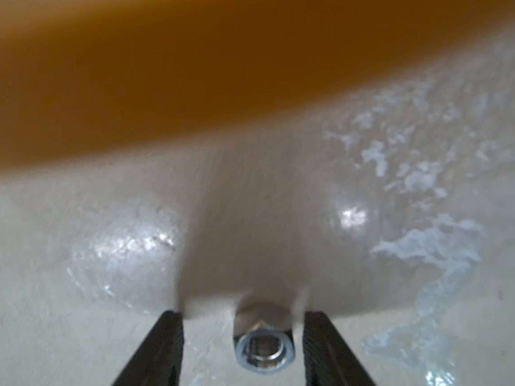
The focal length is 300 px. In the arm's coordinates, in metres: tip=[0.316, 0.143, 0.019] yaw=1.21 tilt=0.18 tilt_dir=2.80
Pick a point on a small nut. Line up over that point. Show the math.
Small nut: at (264, 346)
Where the gripper would land: (244, 327)
Offset right in the image ≈ 0.007 m
Offset up in the image ≈ -0.007 m
Image right, in the arm's axes = (cos(yaw), sin(yaw)) = (cos(1.21), sin(1.21)) = (0.353, 0.936)
Image up, in the arm's axes = (-sin(yaw), cos(yaw)) = (-0.936, 0.353)
Move = offset right × image right + offset up × image up = 0.007 × (0.353, 0.936) + (-0.007) × (-0.936, 0.353) = (0.009, 0.004) m
New position = tip + move = (0.316, 0.143) + (0.009, 0.004) = (0.325, 0.147) m
Distance to move = √(0.009² + 0.004²) = 0.010 m
Already lined up (within 0.02 m)? 0.010 < 0.02, so yes
